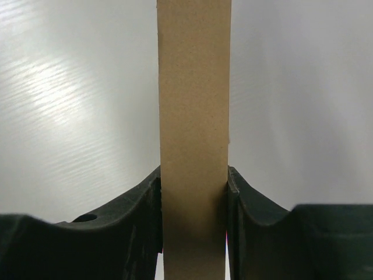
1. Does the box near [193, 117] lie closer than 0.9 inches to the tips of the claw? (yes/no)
No
